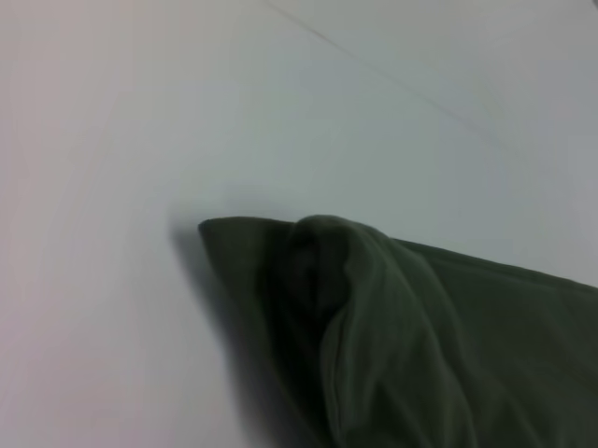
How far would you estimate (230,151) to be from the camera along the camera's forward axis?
9.83 inches

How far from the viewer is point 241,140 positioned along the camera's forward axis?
25.6 cm

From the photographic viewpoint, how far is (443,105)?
40.8 cm

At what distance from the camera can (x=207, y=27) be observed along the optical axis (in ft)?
0.912

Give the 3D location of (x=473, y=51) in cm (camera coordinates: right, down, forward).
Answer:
(15.7, -15.4, 49.9)

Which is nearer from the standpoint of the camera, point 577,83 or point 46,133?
point 46,133

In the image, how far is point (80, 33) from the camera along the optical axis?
0.745 ft

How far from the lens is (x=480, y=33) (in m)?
0.535

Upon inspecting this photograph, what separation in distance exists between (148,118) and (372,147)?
0.137 metres

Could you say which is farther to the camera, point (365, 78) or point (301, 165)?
point (365, 78)

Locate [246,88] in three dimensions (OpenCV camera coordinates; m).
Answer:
(-0.022, -0.067, 0.274)

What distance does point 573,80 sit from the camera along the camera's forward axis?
2.185ft

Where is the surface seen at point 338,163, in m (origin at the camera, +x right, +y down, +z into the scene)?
(0.024, -0.033, 0.293)

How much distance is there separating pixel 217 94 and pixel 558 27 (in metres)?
0.650

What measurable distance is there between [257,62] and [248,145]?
0.057 m

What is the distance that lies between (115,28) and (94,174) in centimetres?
7.3

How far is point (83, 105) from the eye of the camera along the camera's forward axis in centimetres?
21.4

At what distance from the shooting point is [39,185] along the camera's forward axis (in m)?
0.193

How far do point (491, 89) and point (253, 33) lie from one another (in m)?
0.265

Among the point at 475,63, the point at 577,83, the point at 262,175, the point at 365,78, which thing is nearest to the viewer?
the point at 262,175

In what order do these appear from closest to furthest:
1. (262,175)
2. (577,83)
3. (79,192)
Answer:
(79,192)
(262,175)
(577,83)

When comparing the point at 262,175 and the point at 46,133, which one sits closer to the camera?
the point at 46,133
